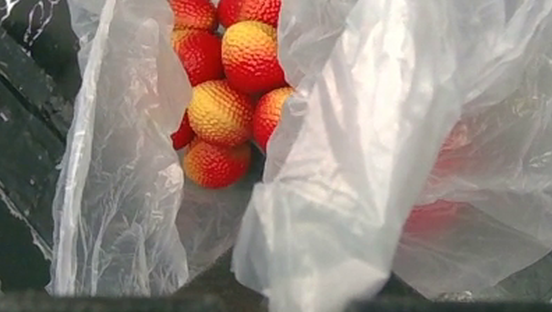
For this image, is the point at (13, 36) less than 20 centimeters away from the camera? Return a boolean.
false
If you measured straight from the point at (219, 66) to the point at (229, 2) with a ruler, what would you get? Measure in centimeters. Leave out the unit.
3.7
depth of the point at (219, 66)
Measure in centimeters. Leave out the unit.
33.9
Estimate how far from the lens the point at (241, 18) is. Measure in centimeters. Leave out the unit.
32.2
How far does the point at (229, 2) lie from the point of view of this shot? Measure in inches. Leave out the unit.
13.3
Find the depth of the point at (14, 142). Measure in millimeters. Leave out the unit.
497
